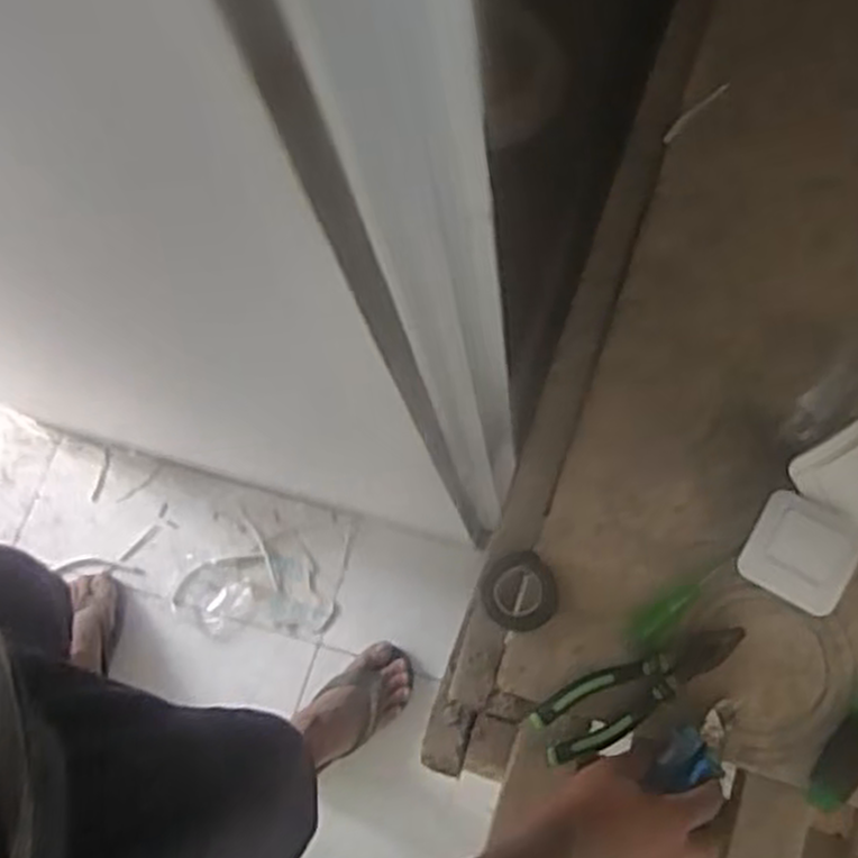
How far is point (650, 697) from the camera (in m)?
0.672
